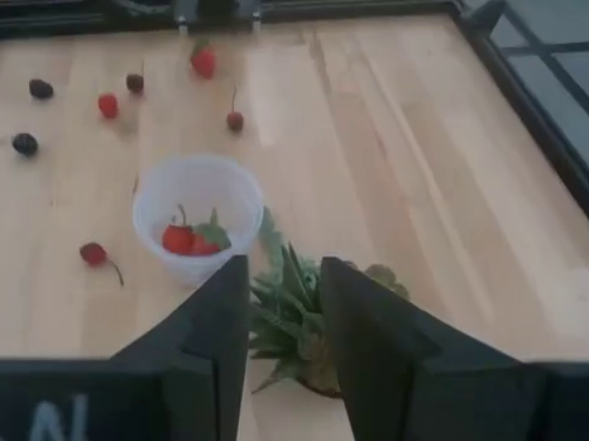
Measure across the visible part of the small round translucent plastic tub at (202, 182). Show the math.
Real span ≈ 10.9 cm
Edge pixels: (146, 247), (249, 173)
Span in pixels = √((249 - 146)² + (247 - 173)²) = 127 px
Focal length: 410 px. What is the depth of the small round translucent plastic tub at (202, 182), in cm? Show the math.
Distance from the camera = focal length · real span / span in pixels = 410 · 10.9 / 127 = 35.2 cm
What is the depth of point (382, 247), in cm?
41.2
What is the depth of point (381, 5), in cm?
62.3
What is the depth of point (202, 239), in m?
0.37
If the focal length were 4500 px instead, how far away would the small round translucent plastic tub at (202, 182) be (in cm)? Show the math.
Distance from the camera = focal length · real span / span in pixels = 4500 · 10.9 / 127 = 386.2 cm
